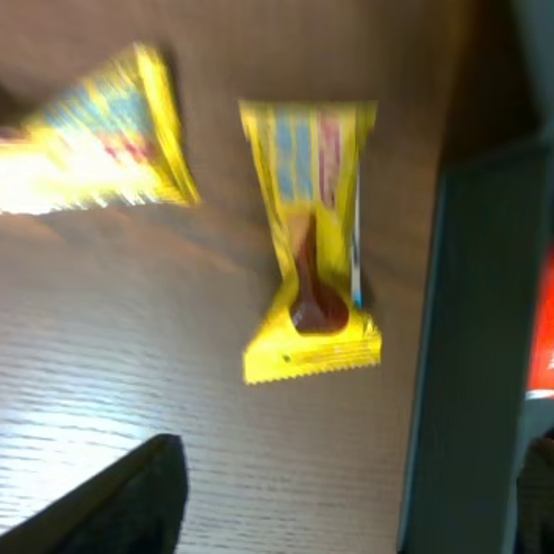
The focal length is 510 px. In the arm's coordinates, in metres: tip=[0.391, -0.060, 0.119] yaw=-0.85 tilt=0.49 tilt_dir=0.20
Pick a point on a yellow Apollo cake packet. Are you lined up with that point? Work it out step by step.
Yellow Apollo cake packet: pixel (320, 335)
Going straight down, the gripper lands at: (278, 363)
Offset right in the picture ~ 0.015 m
Offset up in the picture ~ 0.011 m
Picture right, in the arm's axes = (cos(yaw), sin(yaw)) = (cos(-0.85), sin(-0.85)) = (0.660, -0.751)
Picture up, in the arm's axes = (-sin(yaw), cos(yaw)) = (0.751, 0.660)
Move = offset right * picture right + offset up * picture up = 0.015 * (0.660, -0.751) + 0.011 * (0.751, 0.660) = (0.018, -0.004) m
New position = tip + move = (0.391, -0.060) + (0.018, -0.004) = (0.409, -0.064) m
Length of the move = sqrt(0.018**2 + (-0.004)**2) = 0.018 m
Lined up (within 0.02 m)? 0.018 < 0.02, so yes
